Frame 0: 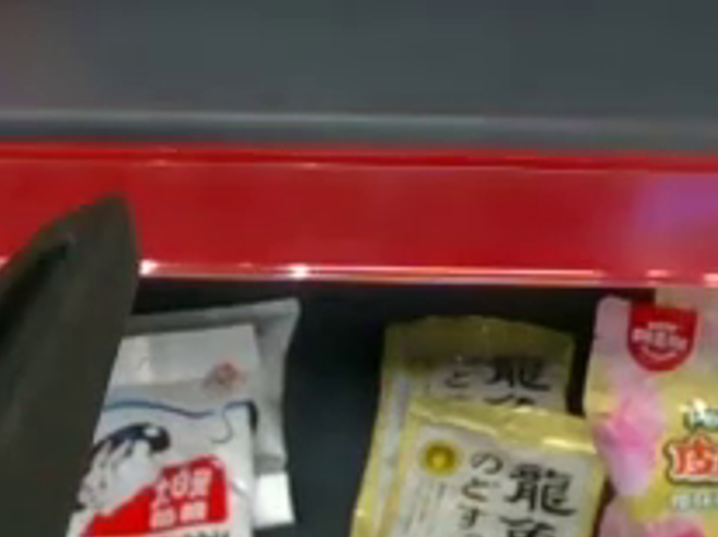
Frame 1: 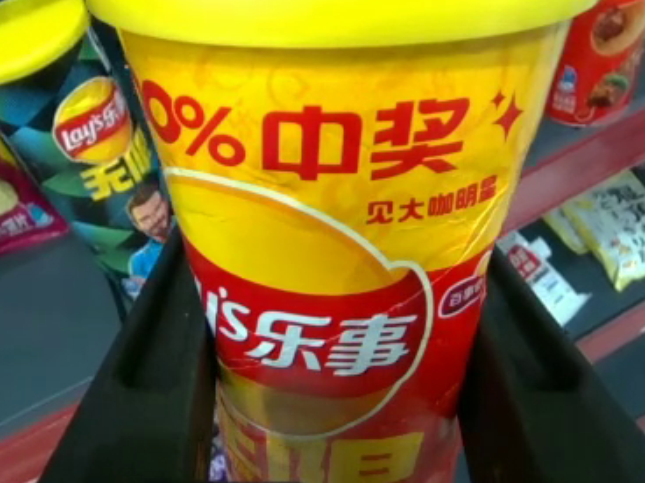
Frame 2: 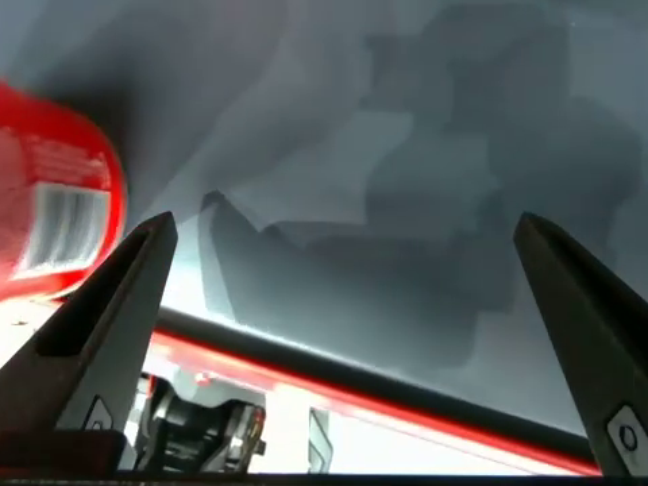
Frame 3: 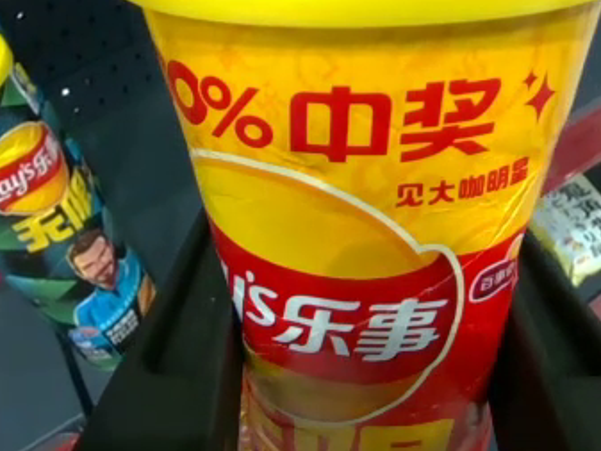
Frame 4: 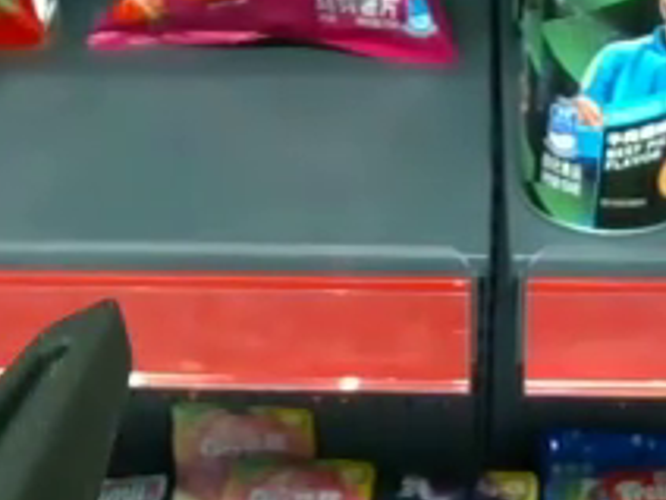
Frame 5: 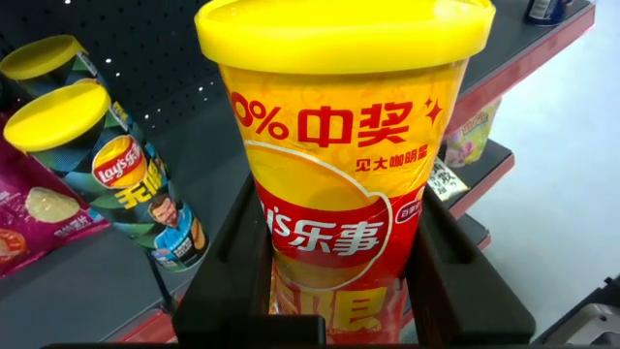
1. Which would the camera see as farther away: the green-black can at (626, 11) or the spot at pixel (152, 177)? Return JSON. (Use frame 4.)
{"result": "spot at pixel (152, 177)"}
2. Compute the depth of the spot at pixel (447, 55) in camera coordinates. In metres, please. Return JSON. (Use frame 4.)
{"result_m": 0.482}
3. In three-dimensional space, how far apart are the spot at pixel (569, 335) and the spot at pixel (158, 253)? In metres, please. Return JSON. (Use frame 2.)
{"result_m": 0.099}
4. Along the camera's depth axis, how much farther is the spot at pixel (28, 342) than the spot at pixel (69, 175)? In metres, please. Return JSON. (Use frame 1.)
{"result_m": 0.115}
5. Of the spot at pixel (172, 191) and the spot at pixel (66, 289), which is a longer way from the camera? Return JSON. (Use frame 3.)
{"result": "spot at pixel (172, 191)"}
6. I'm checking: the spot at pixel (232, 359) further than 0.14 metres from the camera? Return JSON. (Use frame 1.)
{"result": false}
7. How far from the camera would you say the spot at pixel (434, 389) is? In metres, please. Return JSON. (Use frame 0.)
{"result_m": 0.780}
